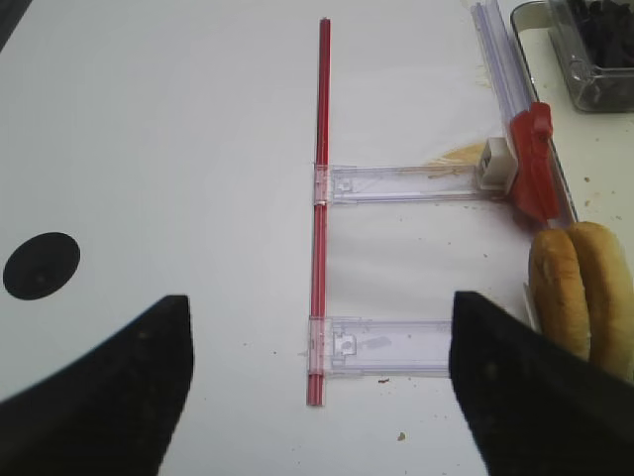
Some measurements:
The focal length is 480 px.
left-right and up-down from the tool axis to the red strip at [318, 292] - right: 0.001m, down: 0.112m
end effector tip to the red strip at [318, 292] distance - 0.236m
